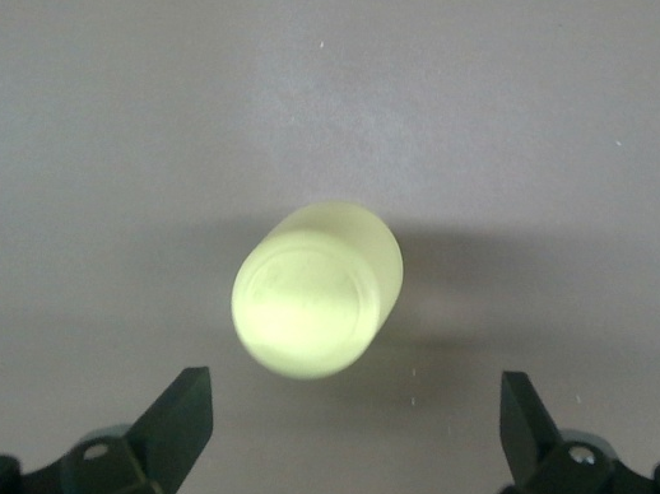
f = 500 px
Along where the gripper points, the separation between its tips and the yellow cup is 2 cm.
From the hand camera's perspective, the yellow cup is offset from the gripper centerline by 3 cm up.
In the photo, the yellow cup is found to the left of the gripper.
